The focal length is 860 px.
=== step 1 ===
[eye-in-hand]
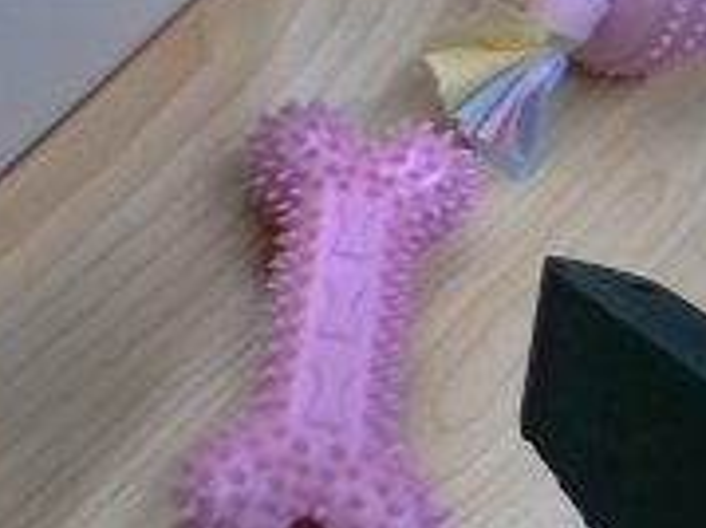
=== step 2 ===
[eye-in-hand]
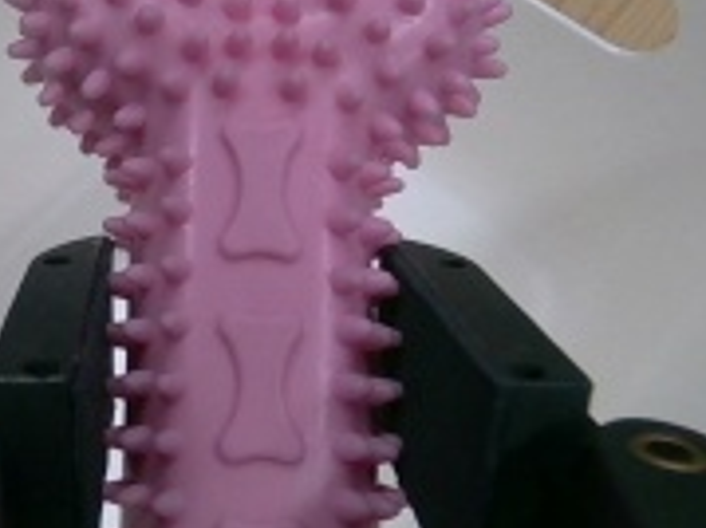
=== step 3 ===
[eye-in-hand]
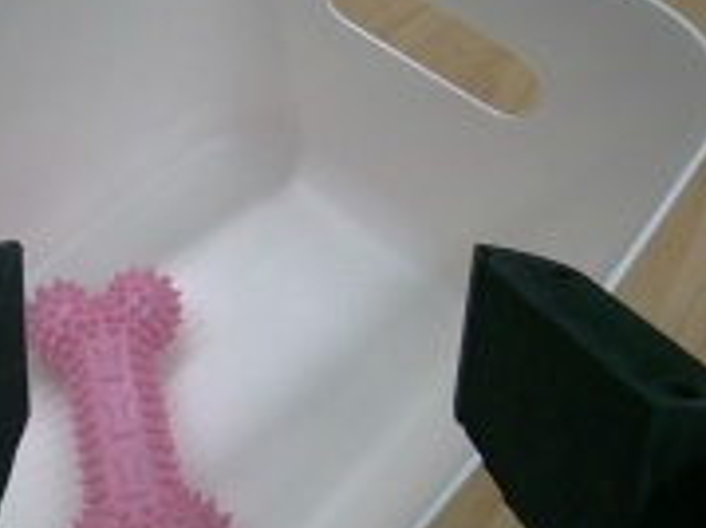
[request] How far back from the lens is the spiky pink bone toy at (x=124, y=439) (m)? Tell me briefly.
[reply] Roughly 0.269 m from the viewpoint.
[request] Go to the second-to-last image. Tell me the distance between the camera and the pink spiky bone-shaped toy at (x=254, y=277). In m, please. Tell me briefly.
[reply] About 0.075 m.
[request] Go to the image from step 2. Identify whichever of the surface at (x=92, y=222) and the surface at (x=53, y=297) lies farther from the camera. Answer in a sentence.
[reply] The surface at (x=92, y=222) is deeper.
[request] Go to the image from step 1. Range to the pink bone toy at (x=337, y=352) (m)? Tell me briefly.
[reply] Maybe 0.189 m.
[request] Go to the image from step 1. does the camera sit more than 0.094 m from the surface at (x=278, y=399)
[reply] yes
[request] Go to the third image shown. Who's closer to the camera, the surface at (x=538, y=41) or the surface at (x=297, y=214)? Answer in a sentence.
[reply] The surface at (x=538, y=41) is nearer.
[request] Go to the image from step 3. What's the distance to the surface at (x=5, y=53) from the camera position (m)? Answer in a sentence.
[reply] It's about 0.252 m away.
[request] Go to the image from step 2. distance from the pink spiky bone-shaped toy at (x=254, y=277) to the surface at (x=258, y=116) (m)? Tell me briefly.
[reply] 0.015 m
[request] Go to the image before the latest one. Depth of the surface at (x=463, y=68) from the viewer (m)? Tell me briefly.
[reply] 0.087 m.
